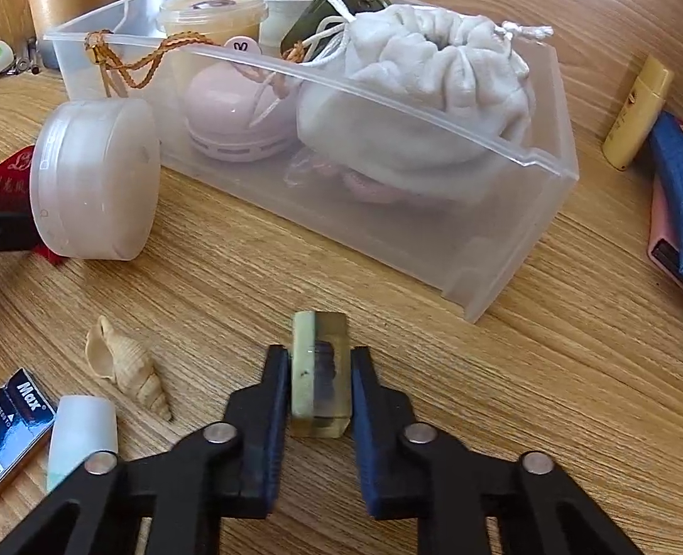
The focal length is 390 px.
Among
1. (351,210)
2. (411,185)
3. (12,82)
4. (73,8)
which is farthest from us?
(12,82)

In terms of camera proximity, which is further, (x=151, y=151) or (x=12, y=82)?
(x=12, y=82)

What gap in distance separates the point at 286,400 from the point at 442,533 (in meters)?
0.055

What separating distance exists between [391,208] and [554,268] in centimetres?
10.2

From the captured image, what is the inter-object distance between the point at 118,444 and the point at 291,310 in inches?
3.13

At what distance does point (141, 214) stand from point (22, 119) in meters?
0.200

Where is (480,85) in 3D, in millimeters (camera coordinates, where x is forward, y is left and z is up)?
(93, -40, 53)

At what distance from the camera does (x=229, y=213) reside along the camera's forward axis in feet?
0.553

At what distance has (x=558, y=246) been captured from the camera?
18.7 cm

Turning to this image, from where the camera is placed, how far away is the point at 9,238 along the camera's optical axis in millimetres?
119

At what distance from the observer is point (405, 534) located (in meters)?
0.100

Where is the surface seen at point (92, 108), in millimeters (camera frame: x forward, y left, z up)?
(110, 89, 61)

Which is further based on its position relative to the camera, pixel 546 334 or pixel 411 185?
pixel 546 334

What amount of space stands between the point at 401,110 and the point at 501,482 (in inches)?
3.82

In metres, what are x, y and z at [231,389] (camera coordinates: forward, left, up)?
(0.122, 0.036, -0.037)

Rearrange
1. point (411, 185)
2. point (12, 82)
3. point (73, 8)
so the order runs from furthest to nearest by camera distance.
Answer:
1. point (12, 82)
2. point (73, 8)
3. point (411, 185)

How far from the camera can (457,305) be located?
0.508 feet

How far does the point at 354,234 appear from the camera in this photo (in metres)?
0.155

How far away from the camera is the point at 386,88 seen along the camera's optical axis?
0.100 m

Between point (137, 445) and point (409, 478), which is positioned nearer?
point (409, 478)

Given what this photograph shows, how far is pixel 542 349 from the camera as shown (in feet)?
0.482

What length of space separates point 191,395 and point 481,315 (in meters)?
0.116

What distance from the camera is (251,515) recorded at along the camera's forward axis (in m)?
0.064
